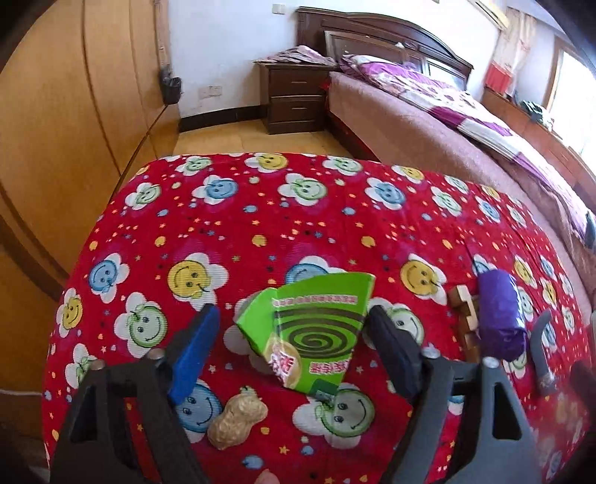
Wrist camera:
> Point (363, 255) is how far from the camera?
0.145 m
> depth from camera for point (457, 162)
0.587 m
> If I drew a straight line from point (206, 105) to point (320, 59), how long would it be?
0.891 m
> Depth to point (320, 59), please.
1.141 m
